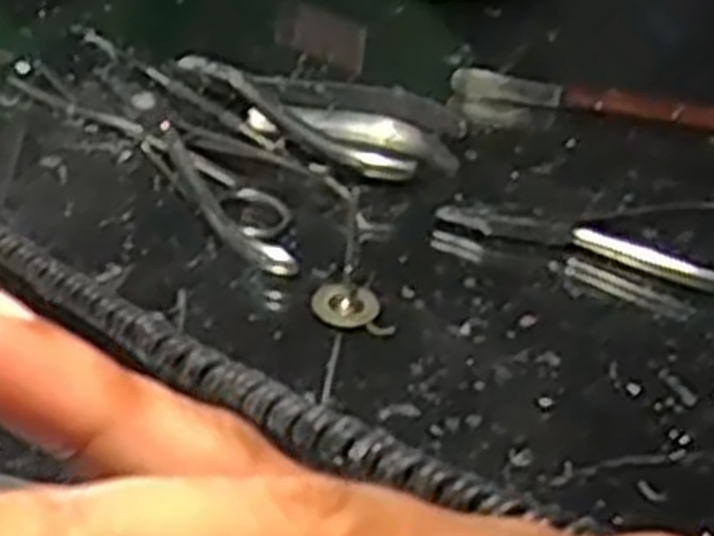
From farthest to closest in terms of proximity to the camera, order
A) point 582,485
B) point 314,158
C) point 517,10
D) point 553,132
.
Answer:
point 517,10 → point 553,132 → point 314,158 → point 582,485

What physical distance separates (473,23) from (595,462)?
29.9 centimetres

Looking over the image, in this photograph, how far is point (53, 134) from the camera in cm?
46.8

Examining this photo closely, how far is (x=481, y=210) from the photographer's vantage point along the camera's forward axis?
0.459 m

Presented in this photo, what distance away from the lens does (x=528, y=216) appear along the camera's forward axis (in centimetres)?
45.9

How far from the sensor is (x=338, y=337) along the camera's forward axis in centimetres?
39.7

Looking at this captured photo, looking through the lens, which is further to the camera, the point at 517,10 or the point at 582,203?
the point at 517,10

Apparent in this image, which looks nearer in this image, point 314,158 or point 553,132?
point 314,158

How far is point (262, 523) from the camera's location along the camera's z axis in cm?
12.4

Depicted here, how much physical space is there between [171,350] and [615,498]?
0.447 ft

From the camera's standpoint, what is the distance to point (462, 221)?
45.6 cm

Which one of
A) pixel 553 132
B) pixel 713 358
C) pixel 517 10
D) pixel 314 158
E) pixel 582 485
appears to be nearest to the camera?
pixel 582 485

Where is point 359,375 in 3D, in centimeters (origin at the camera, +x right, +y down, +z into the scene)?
(0.0, 3.4, 38.6)

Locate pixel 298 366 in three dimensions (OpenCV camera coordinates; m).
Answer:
(-0.019, 0.031, 0.386)

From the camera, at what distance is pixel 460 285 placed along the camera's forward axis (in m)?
0.428

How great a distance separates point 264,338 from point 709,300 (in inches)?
6.16

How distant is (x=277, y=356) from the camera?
38.9cm

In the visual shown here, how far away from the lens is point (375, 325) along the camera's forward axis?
15.86 inches

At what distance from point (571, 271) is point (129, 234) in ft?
0.525

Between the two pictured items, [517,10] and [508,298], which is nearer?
[508,298]

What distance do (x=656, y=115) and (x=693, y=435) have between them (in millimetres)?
182

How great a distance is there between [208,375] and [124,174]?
163 mm

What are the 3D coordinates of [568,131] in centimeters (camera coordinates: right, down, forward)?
(8.8, -5.8, 51.9)
